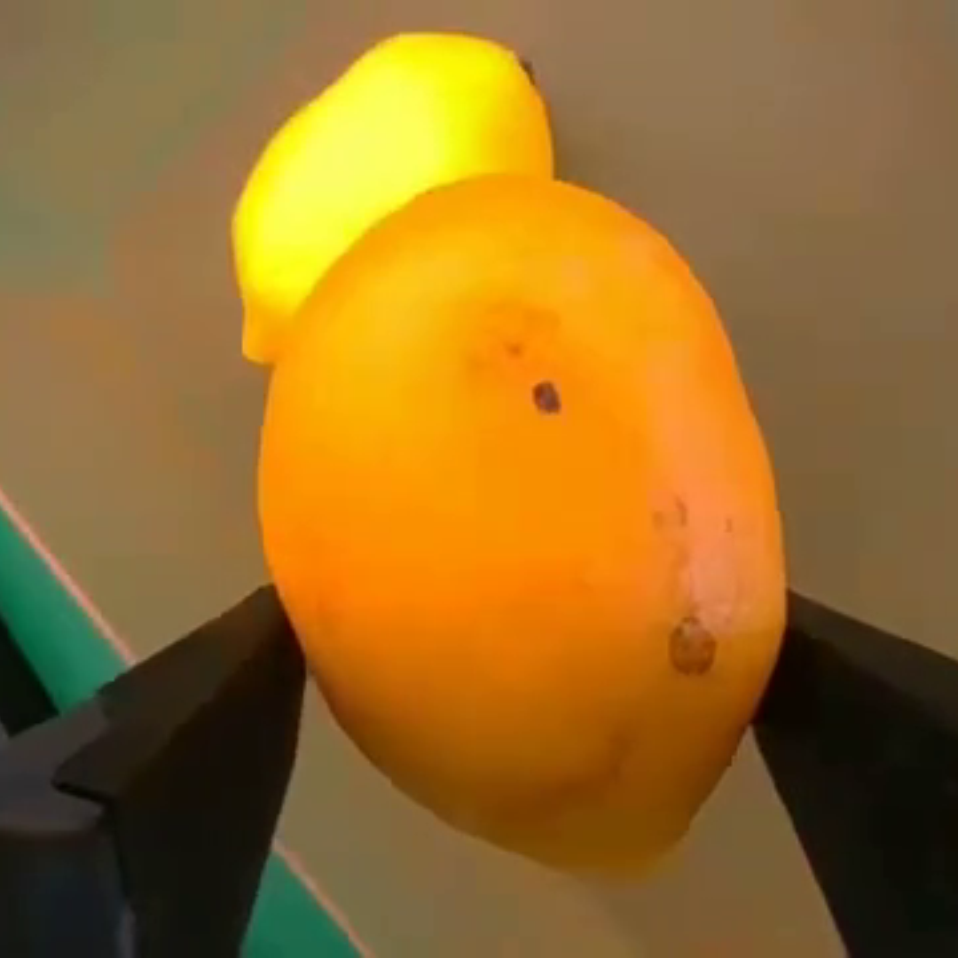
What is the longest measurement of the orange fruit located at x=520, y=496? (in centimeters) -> approximately 7.3 centimeters
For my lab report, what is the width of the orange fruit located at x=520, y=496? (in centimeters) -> approximately 5.0 centimeters
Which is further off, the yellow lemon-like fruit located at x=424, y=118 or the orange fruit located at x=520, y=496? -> the yellow lemon-like fruit
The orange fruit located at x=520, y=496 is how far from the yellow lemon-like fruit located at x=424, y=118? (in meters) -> approximately 0.085 meters
